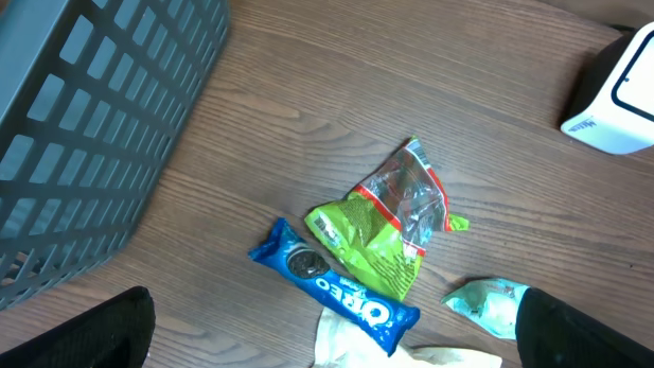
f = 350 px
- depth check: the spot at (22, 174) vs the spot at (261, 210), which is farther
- the spot at (261, 210)
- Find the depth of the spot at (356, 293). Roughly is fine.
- approximately 370 mm
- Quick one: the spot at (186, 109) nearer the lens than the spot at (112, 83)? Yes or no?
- no
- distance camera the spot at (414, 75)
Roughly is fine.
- approximately 436 mm
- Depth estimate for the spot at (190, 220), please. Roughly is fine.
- approximately 413 mm
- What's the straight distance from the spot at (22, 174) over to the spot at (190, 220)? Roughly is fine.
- approximately 227 mm
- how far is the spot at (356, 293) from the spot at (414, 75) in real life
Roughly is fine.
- approximately 275 mm
